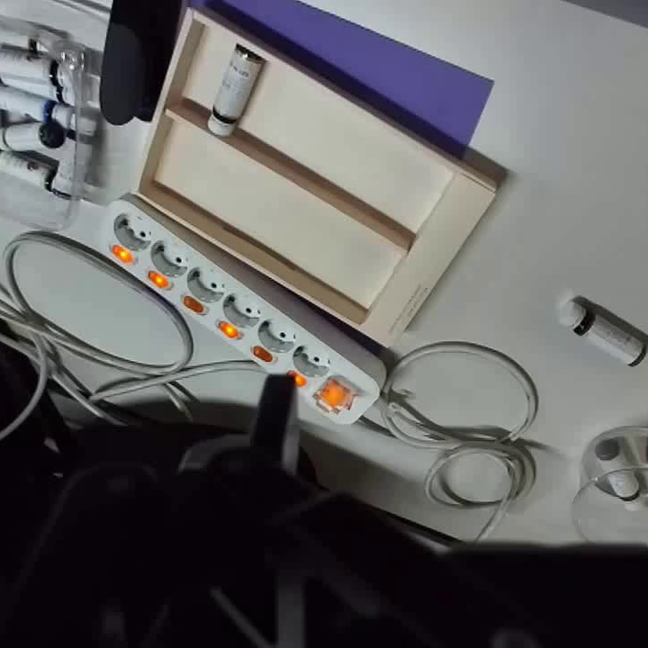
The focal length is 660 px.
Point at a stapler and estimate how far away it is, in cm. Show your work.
Position in the image: (129, 68)
Edge pixels: (104, 51), (168, 67)
Apparent span = √((168 − 104)² + (67 − 51)²) = 66 px
Real span ≈ 5.2 cm
Distance = focal length × real span / apparent span = 660 × 5.2 / 66 = 52.0 cm
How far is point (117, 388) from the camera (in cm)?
78.1
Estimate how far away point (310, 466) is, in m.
0.776
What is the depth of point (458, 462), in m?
0.722
